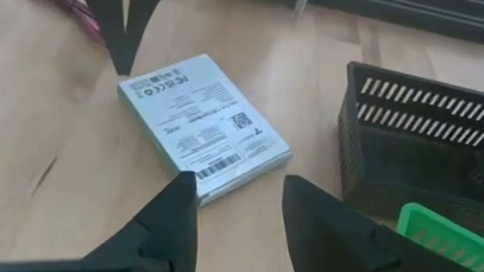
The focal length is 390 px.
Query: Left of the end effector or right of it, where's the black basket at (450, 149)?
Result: right
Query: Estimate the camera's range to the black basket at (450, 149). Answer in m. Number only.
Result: 0.33
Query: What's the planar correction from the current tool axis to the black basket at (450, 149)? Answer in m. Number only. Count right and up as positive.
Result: (0.20, -0.07)
